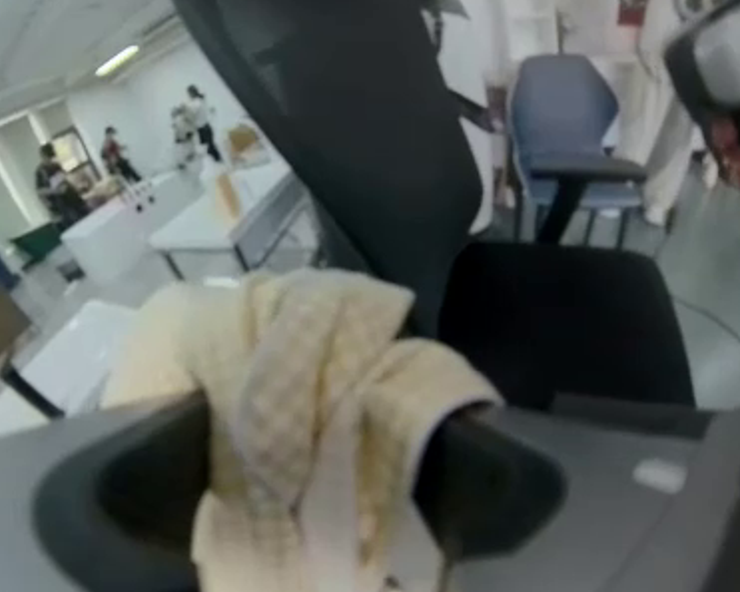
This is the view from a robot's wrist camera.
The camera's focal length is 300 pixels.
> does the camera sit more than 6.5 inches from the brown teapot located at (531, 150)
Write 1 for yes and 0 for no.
I don't see any brown teapot in this image.
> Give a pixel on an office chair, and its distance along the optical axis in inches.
(344, 94), 8.8 inches
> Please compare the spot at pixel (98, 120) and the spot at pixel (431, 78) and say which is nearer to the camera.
the spot at pixel (431, 78)
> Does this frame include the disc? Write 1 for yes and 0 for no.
0
